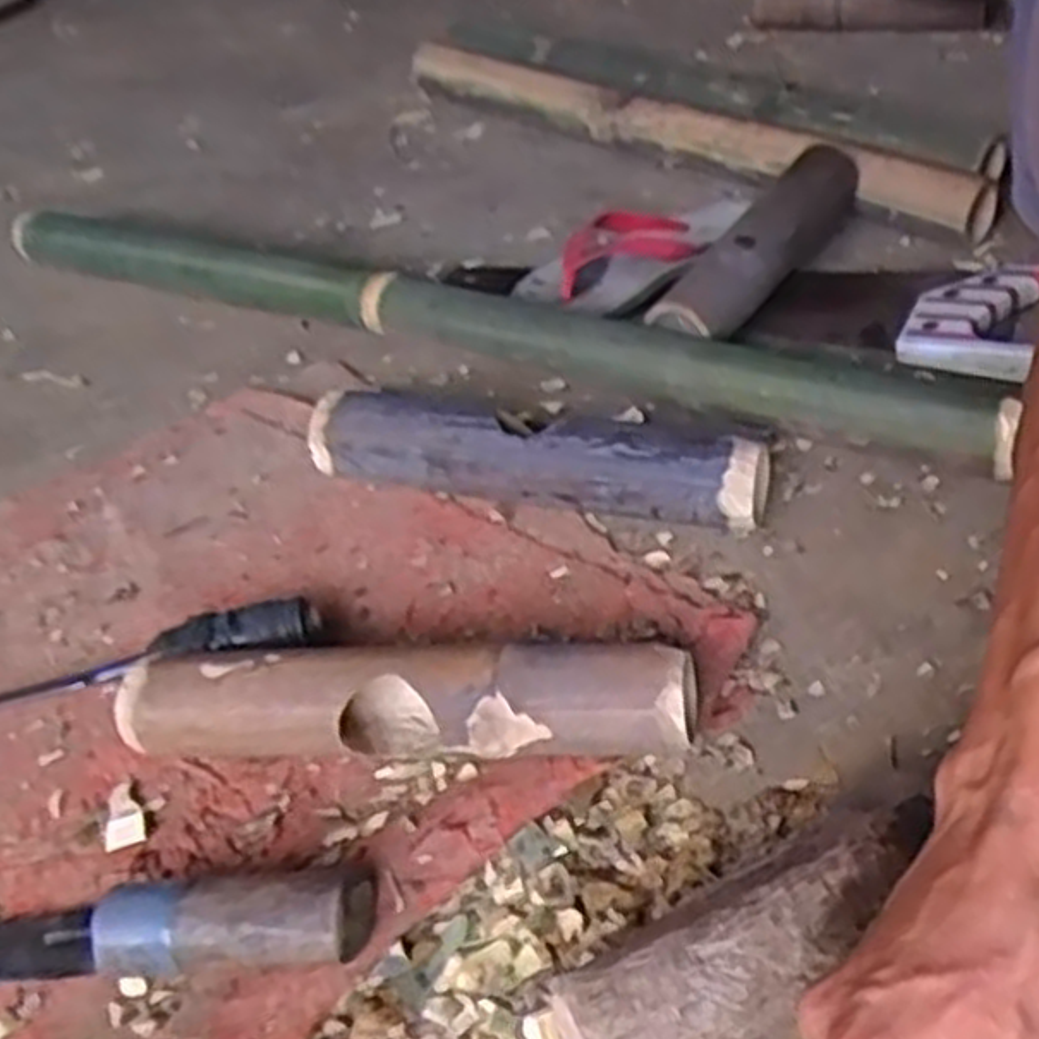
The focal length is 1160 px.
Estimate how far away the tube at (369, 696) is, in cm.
56.6
